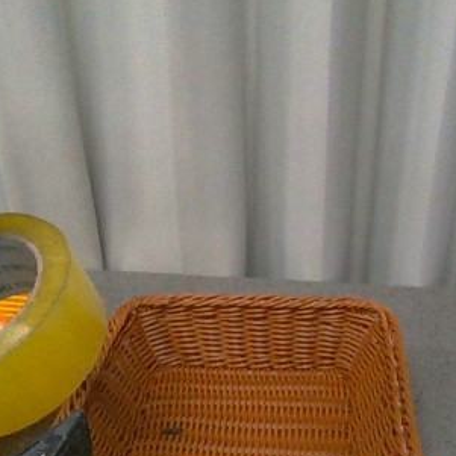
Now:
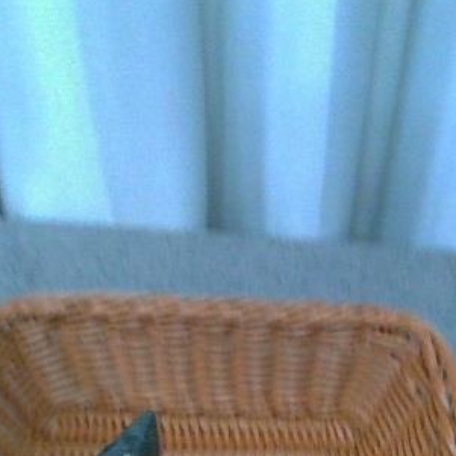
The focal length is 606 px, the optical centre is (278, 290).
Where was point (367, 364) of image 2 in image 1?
[349, 333]
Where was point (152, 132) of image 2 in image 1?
[212, 208]
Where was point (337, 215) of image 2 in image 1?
[334, 263]
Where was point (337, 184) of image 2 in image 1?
[333, 240]
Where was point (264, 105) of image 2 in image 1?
[284, 190]
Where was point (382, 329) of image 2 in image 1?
[357, 310]
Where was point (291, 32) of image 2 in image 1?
[300, 145]
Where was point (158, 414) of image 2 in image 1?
[222, 368]
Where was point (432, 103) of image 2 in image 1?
[392, 187]
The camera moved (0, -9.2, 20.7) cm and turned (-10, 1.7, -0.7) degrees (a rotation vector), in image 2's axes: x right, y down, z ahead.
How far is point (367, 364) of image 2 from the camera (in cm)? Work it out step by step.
In image 1: (349, 333)
Lens distortion: small
With the camera's turn undone = (349, 333) rotated by (10, -1.7, 0.7) degrees = (331, 228)
Disparity in y = 228 - 364 = -136 px
Pixels from centre = 228 - 290 = -62 px
Depth = (focal length * move down - pixels from centre * move ahead) / disparity = (606 * (-9.2) - (-62) * 20.7) / (-136) = (-5575.2 - (-1283.4)) / (-136) = -4291.8 / (-136) = 31.6 cm
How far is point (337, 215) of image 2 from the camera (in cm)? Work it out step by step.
In image 1: (334, 263)
Lens distortion: small
With the camera's turn undone = (334, 263) rotated by (10, -1.7, 0.7) degrees = (318, 156)
Disparity in y = 156 - 215 = -59 px
Pixels from centre = 156 - 290 = -134 px
Depth = (focal length * move down - pixels from centre * move ahead) / disparity = (606 * (-9.2) - (-134) * 20.7) / (-59) = (-5575.2 - (-2773.8)) / (-59) = -2801.4 / (-59) = 47.5 cm
